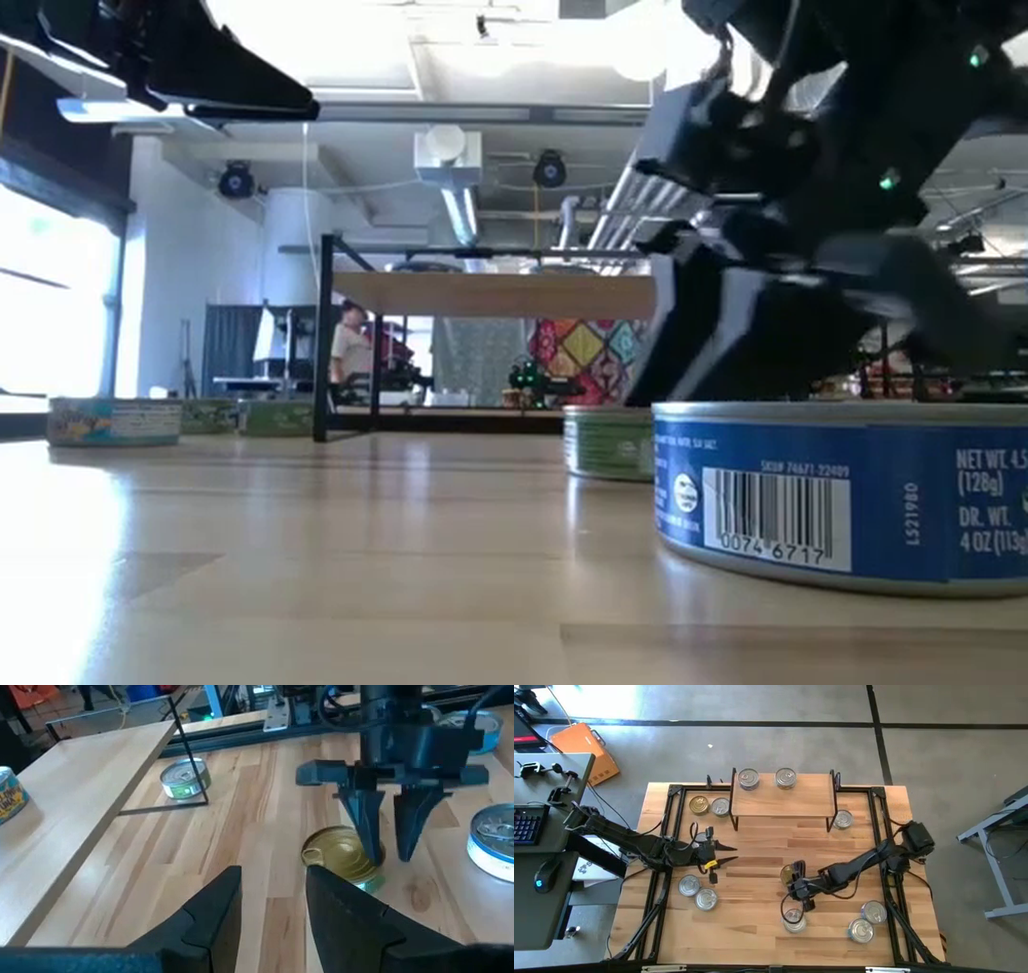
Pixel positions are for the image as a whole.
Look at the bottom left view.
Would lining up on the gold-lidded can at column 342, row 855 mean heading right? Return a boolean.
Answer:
True
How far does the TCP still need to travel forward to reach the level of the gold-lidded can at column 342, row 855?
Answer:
22.5 centimeters.
